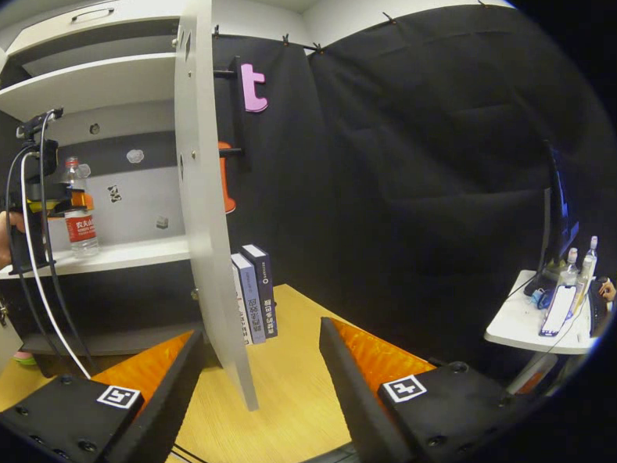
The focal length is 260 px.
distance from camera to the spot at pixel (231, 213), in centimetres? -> It's about 84.1 centimetres away.
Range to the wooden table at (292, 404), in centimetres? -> I'd estimate 41.2 centimetres.
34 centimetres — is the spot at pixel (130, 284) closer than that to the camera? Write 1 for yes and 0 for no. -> 0
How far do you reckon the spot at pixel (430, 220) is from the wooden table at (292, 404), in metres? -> About 0.817 metres.
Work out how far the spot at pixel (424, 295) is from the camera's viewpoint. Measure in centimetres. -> 94.8 centimetres or so.
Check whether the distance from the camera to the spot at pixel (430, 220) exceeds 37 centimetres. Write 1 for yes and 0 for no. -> 1
